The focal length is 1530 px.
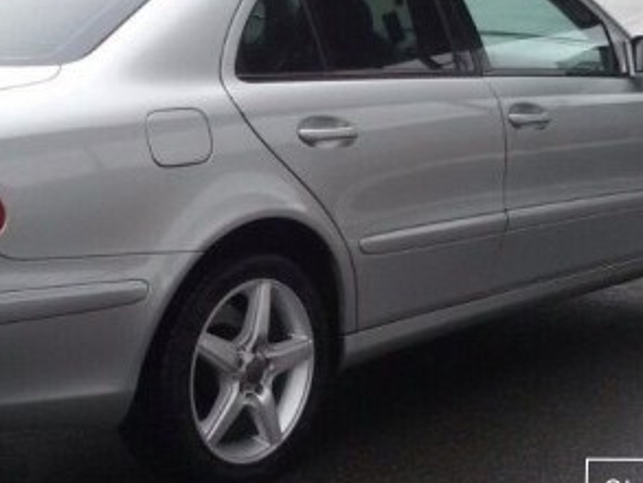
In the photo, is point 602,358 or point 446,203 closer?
point 446,203

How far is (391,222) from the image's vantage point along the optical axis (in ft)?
14.5

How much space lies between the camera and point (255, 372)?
164 inches

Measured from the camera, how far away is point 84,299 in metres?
3.60

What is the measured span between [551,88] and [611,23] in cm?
58

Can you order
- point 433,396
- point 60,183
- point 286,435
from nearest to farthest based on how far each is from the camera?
point 60,183 < point 286,435 < point 433,396

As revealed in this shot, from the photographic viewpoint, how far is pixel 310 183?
4.14m

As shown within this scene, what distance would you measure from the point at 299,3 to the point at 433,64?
1.73ft

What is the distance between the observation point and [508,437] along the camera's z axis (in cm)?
466

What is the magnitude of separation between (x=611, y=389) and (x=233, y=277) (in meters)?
1.71

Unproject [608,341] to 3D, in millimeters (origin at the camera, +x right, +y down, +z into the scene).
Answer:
(1068, 370, 5735)

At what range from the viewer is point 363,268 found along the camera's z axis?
4.35 m

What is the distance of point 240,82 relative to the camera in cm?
403

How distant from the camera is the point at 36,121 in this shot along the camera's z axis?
3562mm

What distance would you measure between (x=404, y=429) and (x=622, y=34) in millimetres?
1753

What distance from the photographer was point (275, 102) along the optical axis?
4089 mm

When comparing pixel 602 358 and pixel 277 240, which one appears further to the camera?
pixel 602 358

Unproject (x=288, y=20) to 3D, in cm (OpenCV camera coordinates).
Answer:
(-9, -62, 429)

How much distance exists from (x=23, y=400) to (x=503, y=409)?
1877mm

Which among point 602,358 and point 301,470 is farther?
point 602,358

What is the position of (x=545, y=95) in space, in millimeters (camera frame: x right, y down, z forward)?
(729, -476, 4985)

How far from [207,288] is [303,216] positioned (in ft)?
1.22

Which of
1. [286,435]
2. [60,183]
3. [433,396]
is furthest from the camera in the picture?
[433,396]
